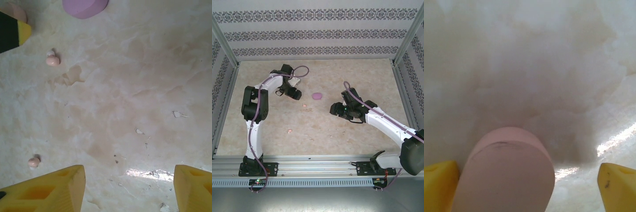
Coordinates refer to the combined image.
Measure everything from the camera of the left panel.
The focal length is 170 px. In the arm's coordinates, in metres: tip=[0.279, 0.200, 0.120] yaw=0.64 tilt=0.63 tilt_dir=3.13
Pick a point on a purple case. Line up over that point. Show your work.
Purple case: at (84, 6)
Going straight down, the gripper lands at: (179, 132)
Gap right in the picture ~ -0.107 m
Gap up in the picture ~ 0.146 m
Picture right, in the arm's axes = (cos(yaw), sin(yaw)) = (cos(0.64), sin(0.64)) = (0.802, 0.597)
Picture up, in the arm's axes = (-sin(yaw), cos(yaw)) = (-0.597, 0.802)
Move = gap right * picture right + gap up * picture up = -0.107 * (0.802, 0.597) + 0.146 * (-0.597, 0.802) = (-0.173, 0.053) m
Goal = tip + move = (0.279, 0.200) + (-0.173, 0.053) = (0.106, 0.253) m
Length of the move = sqrt((-0.173)**2 + 0.053**2) = 0.181 m
Lined up already (within 0.02 m)? 0.181 >= 0.02, so no
